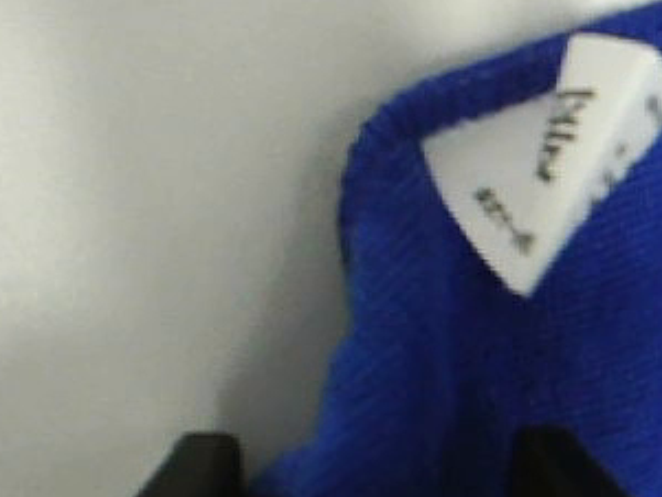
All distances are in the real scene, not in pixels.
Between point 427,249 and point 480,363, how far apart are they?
1.5cm

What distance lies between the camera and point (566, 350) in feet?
0.40

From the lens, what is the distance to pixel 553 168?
113 mm

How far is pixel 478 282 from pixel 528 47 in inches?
1.09

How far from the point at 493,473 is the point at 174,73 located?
57mm

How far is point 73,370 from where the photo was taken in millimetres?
123

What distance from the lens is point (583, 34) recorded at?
4.86 inches

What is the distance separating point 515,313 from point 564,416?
1.4 centimetres

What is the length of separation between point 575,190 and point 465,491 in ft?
0.12

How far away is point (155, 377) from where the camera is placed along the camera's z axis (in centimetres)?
12.4

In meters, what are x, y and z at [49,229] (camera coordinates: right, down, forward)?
(-0.031, -0.002, 0.120)

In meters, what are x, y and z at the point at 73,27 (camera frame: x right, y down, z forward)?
(-0.028, -0.024, 0.118)

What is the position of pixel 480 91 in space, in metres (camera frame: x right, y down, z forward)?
(0.017, -0.018, 0.120)

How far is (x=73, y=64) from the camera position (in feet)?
0.39

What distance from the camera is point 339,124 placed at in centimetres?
12.3

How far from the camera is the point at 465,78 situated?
12.0 cm

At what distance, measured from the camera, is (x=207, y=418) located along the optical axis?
0.12 meters

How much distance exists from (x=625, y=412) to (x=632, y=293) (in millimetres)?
14
